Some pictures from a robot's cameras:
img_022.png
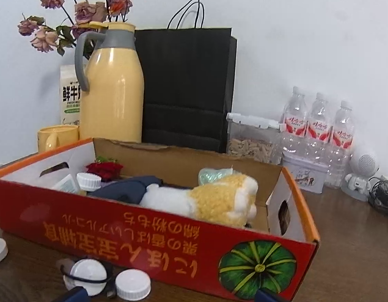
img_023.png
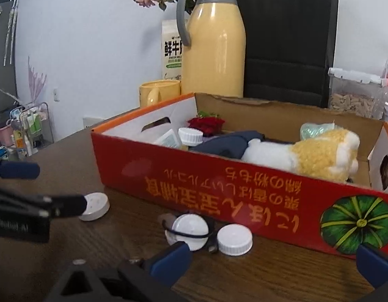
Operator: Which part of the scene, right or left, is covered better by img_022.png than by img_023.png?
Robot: right
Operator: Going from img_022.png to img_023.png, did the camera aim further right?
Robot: no
